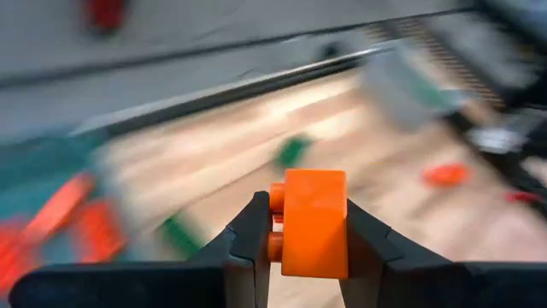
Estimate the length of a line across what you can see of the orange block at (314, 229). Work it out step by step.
Physical span ≈ 3.2 cm
Edges: (314, 169), (314, 277)
Span in pixels = 277 - 169 = 108 px
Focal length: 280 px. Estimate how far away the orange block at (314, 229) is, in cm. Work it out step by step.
Depth = focal length · physical span / span in pixels = 280 · 3.2 / 108 = 8.3 cm
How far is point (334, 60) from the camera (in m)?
0.626
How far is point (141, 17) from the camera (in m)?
1.813
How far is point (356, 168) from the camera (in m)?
0.490
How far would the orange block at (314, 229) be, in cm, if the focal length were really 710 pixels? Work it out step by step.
Depth = focal length · physical span / span in pixels = 710 · 3.2 / 108 = 21.0 cm
